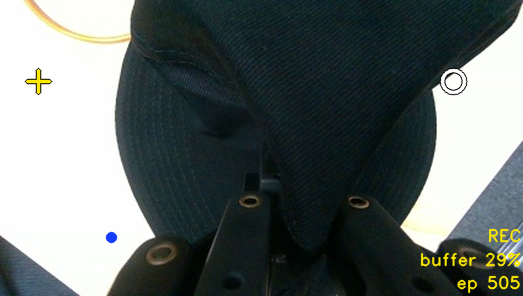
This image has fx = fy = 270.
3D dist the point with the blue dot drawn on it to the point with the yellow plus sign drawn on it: 155 mm
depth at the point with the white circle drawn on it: 245 mm
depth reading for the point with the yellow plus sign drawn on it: 239 mm
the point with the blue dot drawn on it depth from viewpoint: 241 mm
